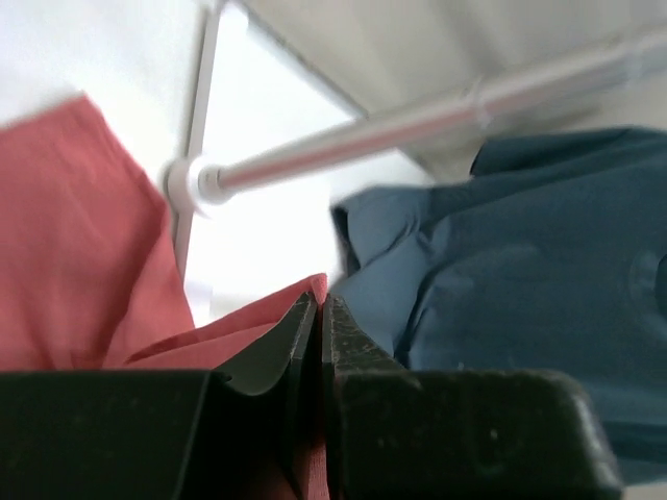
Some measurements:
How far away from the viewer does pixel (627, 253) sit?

Roughly 53.2 centimeters from the viewpoint.

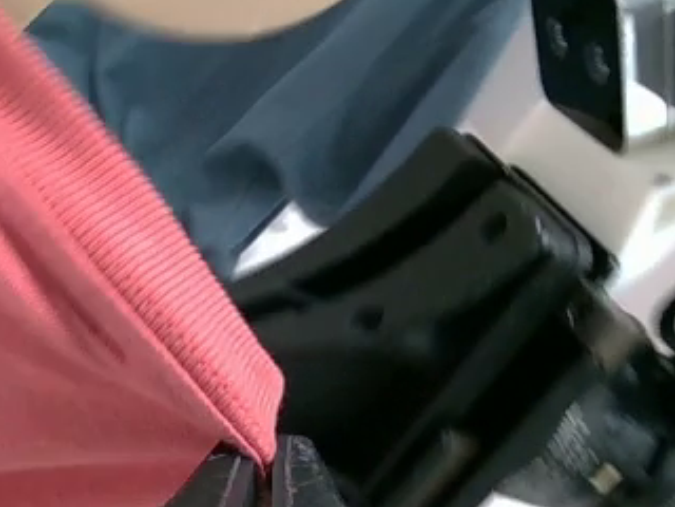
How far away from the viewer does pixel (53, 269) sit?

Roughly 12.4 centimeters from the viewpoint.

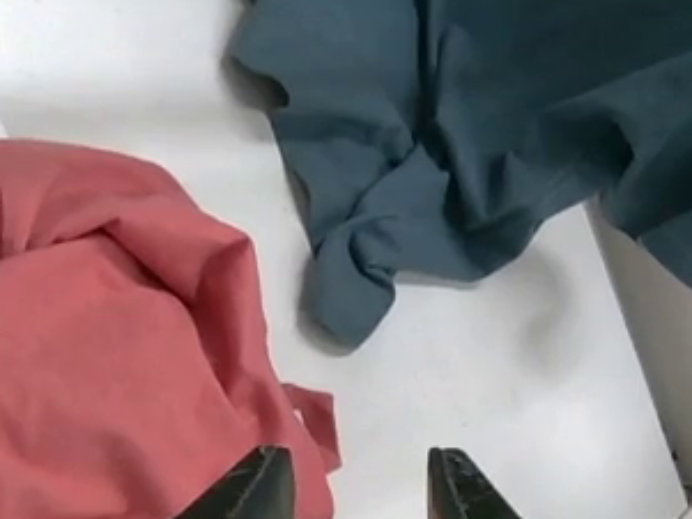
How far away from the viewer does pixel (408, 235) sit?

Roughly 58.9 centimeters from the viewpoint.

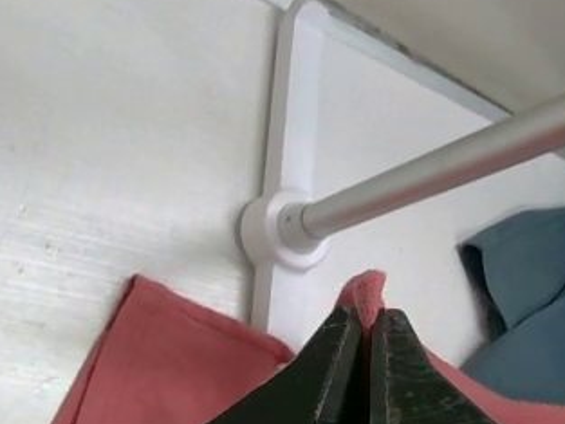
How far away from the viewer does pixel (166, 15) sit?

Roughly 50.9 centimeters from the viewpoint.

